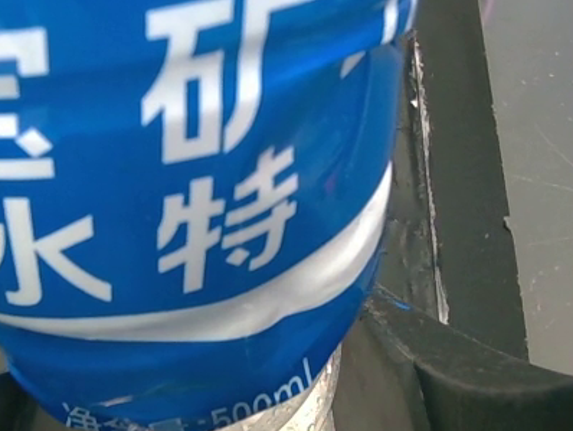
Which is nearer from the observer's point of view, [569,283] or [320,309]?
[320,309]

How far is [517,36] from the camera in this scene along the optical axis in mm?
442

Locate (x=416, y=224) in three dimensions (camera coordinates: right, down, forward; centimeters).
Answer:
(8.4, 0.5, 37.9)

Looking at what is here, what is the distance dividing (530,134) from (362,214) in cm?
38.8

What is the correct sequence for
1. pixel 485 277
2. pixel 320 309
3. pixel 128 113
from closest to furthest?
1. pixel 128 113
2. pixel 320 309
3. pixel 485 277

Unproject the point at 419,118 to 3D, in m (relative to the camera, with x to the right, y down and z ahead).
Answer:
(0.093, -0.068, 0.403)

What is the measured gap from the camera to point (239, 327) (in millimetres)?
66

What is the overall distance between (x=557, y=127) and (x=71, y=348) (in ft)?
1.41

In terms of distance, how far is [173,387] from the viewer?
69 millimetres

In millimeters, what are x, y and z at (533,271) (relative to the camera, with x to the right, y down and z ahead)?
(160, 36, 385)

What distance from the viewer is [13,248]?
0.05 metres

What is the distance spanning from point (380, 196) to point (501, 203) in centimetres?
34.7

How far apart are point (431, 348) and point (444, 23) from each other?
1.300ft

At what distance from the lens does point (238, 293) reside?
0.06m

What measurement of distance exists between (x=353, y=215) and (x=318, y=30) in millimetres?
24

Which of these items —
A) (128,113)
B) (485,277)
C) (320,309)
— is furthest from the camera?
(485,277)

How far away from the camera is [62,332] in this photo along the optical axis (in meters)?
0.06

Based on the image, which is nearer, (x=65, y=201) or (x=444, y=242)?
(x=65, y=201)

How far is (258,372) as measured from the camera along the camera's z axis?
0.07m

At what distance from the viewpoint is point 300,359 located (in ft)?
0.25

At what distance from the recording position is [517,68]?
1.420 feet

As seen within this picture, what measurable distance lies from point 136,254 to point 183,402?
22mm

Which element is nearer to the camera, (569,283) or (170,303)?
(170,303)
